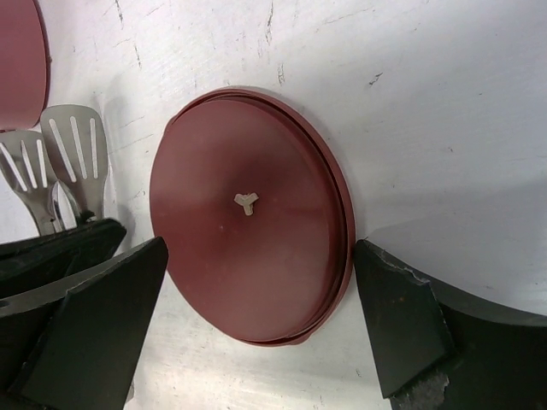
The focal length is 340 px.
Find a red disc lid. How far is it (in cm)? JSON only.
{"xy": [248, 211], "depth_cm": 16.6}
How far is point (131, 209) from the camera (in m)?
0.26
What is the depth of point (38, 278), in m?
0.21
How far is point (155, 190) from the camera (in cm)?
21.1
